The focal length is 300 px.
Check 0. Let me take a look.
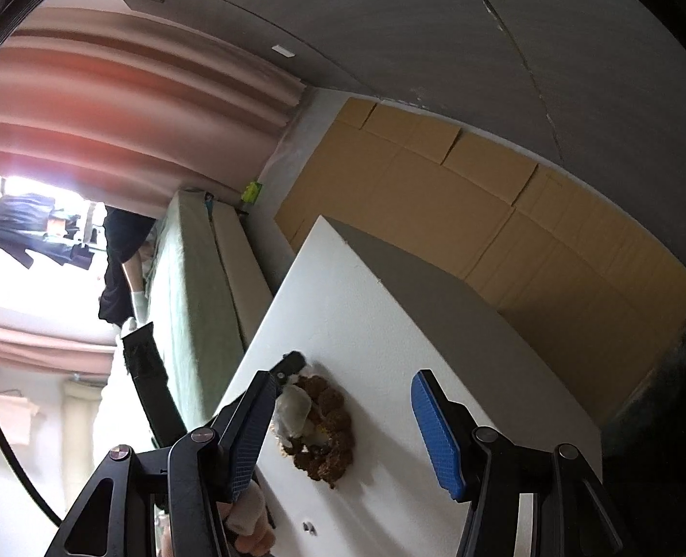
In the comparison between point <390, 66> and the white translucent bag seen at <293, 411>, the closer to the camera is the white translucent bag seen at <293, 411>.
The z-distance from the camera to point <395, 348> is 198 mm.
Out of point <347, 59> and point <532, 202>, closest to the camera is point <532, 202>.
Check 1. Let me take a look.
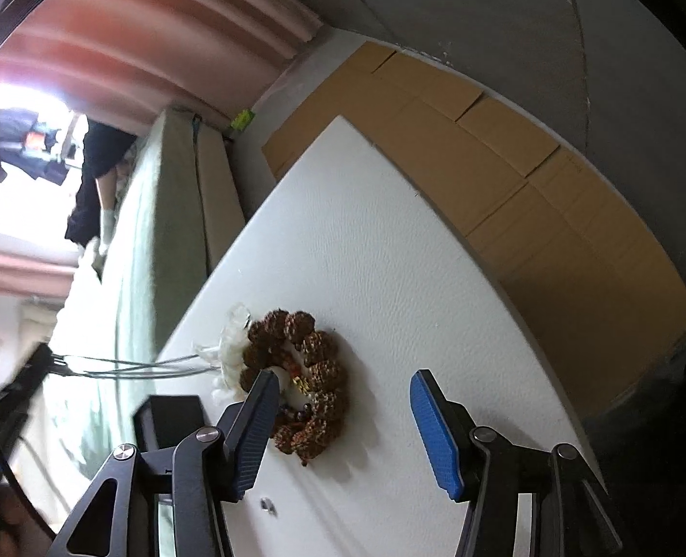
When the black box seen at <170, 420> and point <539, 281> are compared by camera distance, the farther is point <539, 281>.
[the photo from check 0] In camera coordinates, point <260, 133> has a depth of 1379 mm.
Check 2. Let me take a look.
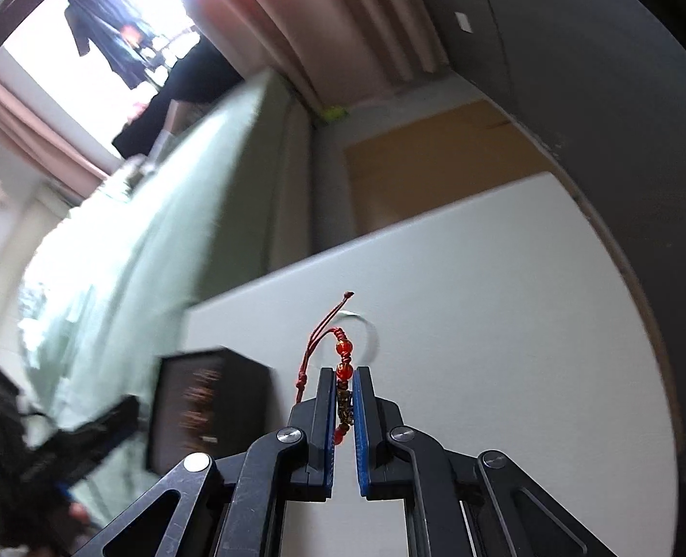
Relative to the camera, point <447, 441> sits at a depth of 152 mm.
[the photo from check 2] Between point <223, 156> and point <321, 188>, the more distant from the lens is point <321, 188>.
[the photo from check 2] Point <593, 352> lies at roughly 129 mm from the camera.
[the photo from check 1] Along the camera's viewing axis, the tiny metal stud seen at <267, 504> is 183 mm out.
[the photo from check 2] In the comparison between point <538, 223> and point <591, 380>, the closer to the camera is point <591, 380>.
